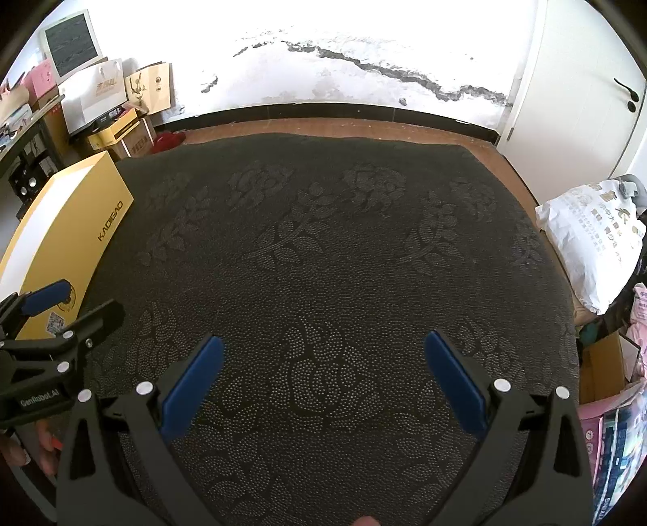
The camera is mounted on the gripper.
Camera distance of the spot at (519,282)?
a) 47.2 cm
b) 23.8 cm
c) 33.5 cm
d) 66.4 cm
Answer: b
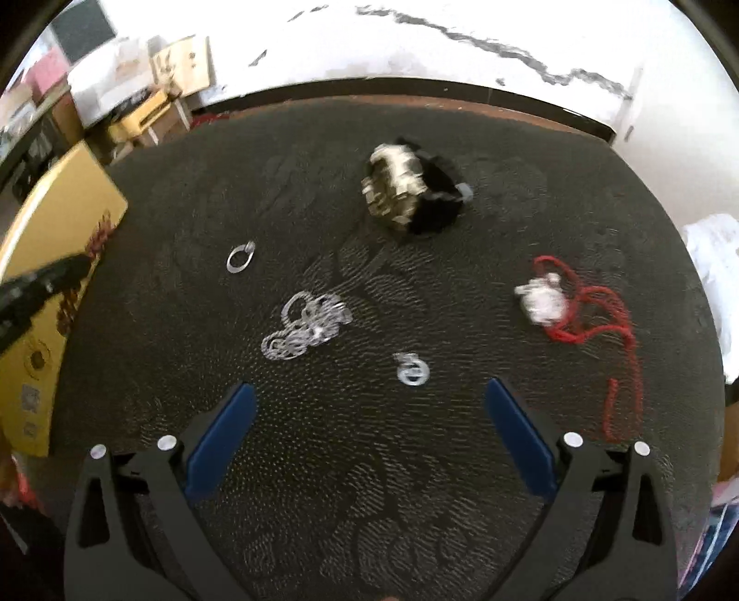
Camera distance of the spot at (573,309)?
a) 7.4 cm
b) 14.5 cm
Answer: b
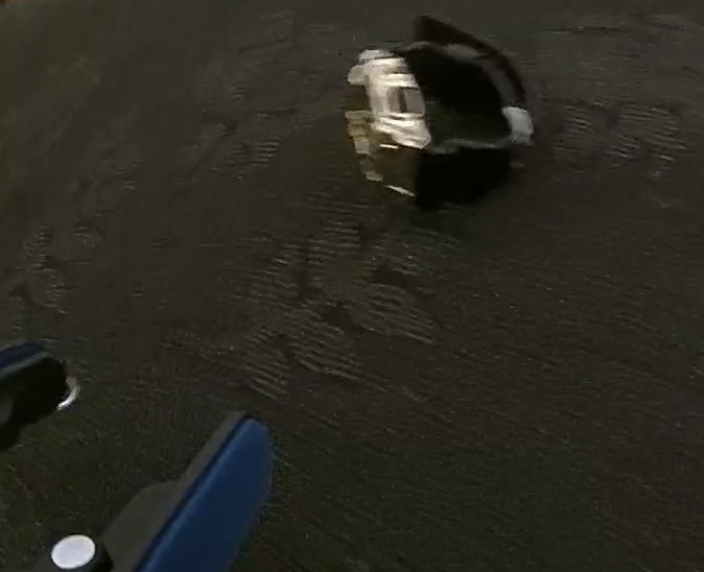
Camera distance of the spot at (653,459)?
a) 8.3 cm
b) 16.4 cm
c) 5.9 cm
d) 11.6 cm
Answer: b
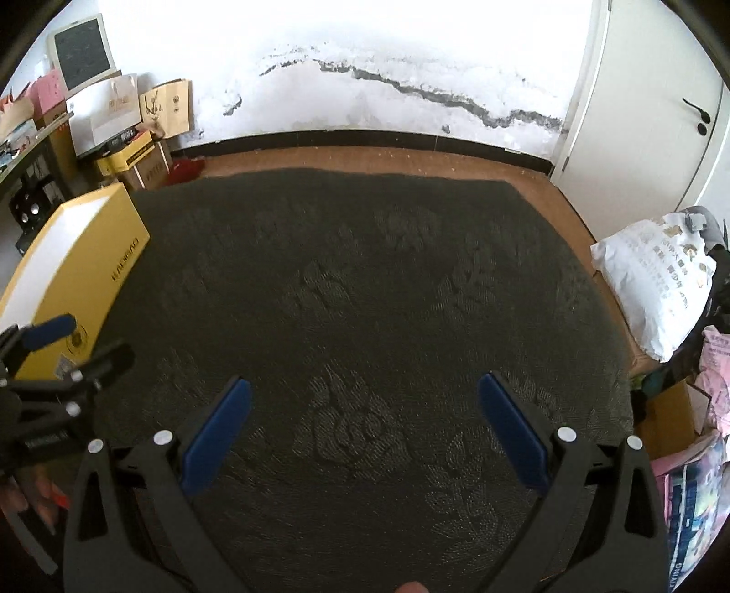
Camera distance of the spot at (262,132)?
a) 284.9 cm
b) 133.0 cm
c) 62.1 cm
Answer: b
